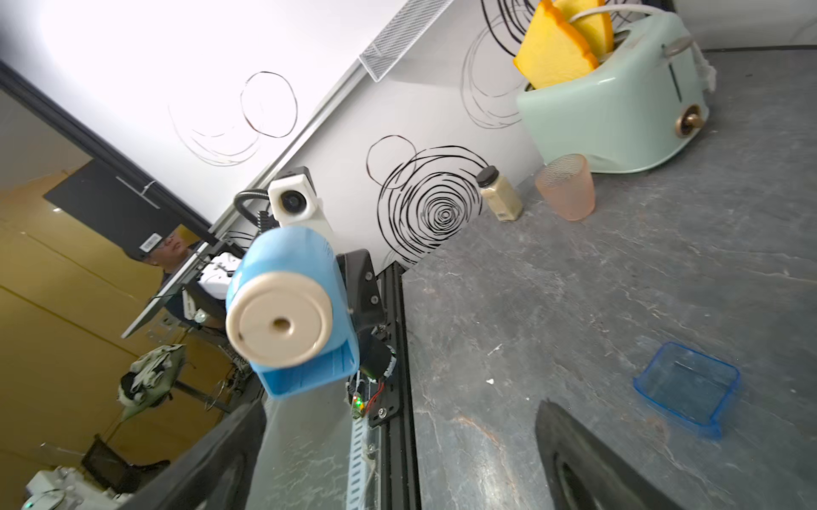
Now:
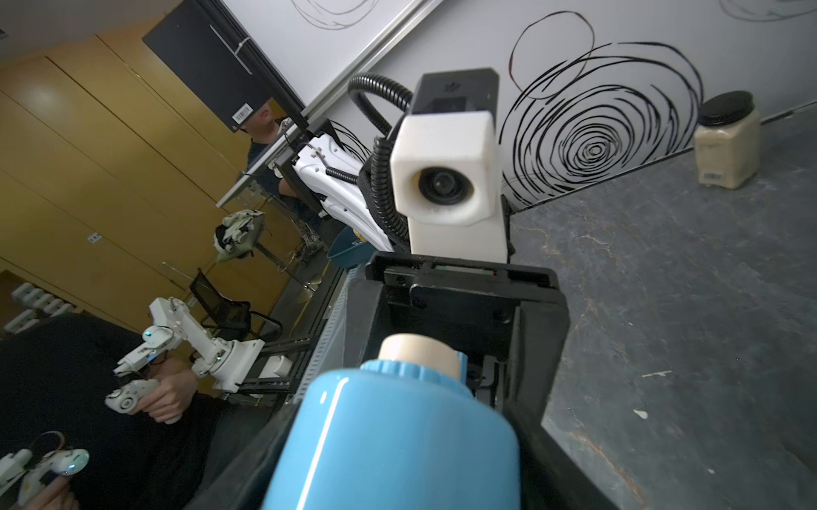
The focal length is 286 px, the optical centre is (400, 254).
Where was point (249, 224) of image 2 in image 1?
[165, 362]
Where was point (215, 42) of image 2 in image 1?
[122, 188]
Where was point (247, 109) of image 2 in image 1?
[155, 237]
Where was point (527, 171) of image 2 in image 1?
[405, 239]
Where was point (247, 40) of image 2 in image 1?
[152, 183]
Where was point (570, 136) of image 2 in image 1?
[425, 208]
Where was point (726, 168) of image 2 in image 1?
[504, 208]
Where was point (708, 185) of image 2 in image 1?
[504, 220]
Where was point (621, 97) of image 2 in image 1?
[446, 178]
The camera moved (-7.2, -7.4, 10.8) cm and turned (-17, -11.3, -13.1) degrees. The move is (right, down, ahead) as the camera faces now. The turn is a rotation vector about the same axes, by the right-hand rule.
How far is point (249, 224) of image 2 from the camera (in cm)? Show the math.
Match in image 1: (165, 362)
Lens distortion: small
Without the rotation = (165, 362) rotated by (17, 11.3, 13.1) degrees = (247, 225)
Parallax in x = 247 - 249 = -2 px, too small to triangulate
Estimated depth ≈ 247.6 cm
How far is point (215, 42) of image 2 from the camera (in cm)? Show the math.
Match in image 1: (122, 188)
Lens distortion: small, but non-square pixels can throw off triangulation
Estimated depth ≈ 65.6 cm
